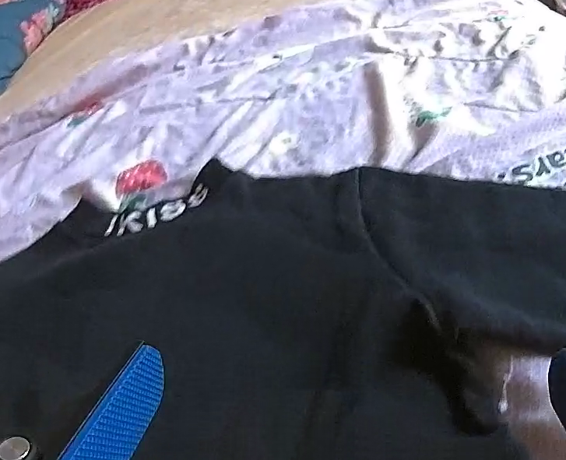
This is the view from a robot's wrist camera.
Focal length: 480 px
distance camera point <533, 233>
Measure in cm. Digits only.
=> 26.9
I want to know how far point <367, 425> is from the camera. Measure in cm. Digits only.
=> 20.7
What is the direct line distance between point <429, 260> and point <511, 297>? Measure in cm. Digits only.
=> 5.6
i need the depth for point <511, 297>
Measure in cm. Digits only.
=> 23.7
